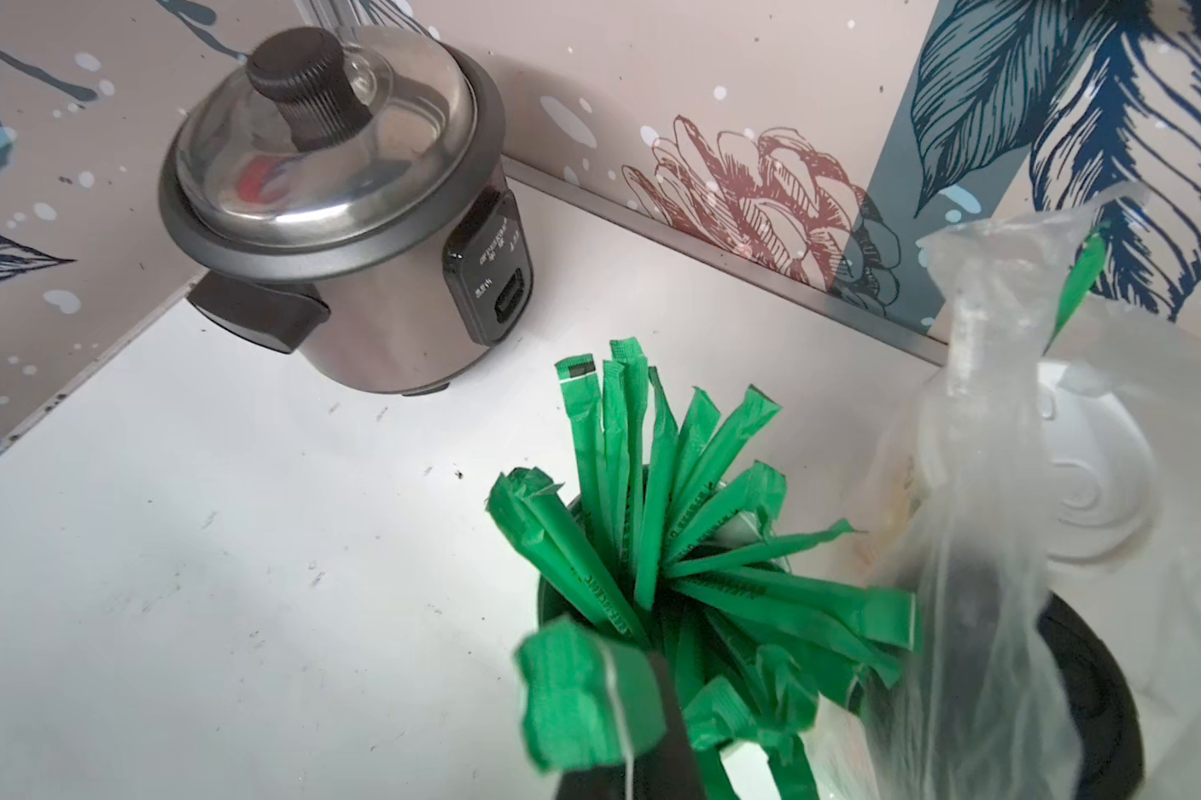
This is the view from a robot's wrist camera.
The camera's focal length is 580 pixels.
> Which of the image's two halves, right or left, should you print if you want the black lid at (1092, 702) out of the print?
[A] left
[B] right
A
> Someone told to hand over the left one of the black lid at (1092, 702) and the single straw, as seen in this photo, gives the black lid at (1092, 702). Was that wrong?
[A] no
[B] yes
B
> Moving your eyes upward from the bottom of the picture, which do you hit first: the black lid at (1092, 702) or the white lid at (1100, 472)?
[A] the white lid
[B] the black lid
B
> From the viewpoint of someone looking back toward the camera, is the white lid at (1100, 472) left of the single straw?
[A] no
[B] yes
B
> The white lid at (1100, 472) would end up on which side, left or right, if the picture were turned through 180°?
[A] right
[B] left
B
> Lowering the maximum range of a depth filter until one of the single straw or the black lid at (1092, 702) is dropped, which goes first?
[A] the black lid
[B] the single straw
A
